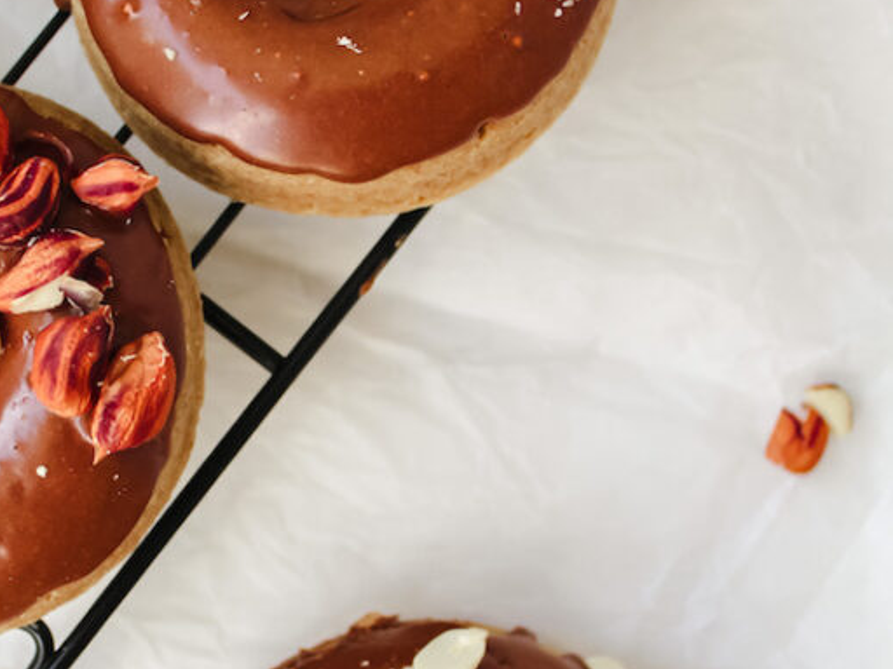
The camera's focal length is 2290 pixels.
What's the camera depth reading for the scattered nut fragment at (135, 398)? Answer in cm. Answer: Its depth is about 31.9cm.
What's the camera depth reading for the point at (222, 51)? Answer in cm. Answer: Its depth is about 31.9cm.
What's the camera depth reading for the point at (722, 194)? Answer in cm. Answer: Its depth is about 38.1cm.
